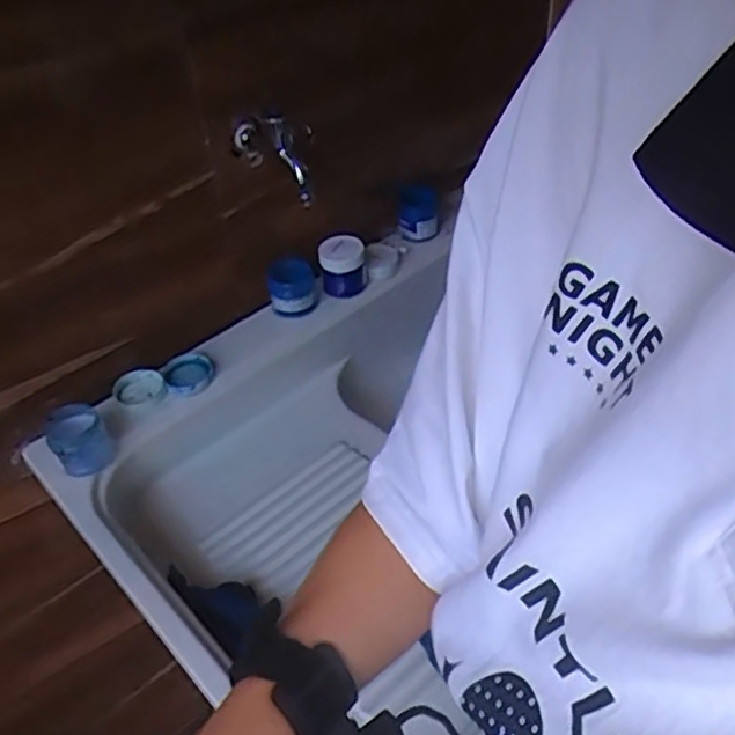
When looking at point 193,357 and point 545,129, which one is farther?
point 193,357

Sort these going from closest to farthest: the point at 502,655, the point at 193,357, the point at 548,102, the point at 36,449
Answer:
the point at 548,102, the point at 502,655, the point at 36,449, the point at 193,357

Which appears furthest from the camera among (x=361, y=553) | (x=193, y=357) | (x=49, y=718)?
(x=49, y=718)

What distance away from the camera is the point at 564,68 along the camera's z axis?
0.842ft

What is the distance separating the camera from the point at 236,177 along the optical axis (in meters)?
0.907

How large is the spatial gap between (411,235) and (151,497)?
1.697 ft

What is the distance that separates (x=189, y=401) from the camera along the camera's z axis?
34.63 inches

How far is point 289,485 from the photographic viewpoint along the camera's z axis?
857 mm

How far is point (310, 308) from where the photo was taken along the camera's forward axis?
0.983 m

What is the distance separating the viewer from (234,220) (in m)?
0.920

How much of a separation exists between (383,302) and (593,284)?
31.60 inches

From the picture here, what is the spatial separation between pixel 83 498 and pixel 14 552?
19.1 cm

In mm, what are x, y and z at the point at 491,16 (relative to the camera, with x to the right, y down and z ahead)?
(203, -576, 1232)

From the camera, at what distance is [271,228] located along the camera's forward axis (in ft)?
3.164

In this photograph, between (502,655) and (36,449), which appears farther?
(36,449)

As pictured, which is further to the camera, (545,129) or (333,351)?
(333,351)

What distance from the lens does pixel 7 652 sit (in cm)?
95.3

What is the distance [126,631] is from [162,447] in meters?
0.417

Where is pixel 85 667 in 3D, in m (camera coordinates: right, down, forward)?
(-0.409, 0.434, 1.087)

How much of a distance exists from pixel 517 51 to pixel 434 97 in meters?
0.235

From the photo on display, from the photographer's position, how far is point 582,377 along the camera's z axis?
0.873 ft

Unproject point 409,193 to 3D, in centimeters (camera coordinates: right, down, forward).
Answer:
(6.5, -27.0, 116.5)

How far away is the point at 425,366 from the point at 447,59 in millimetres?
941
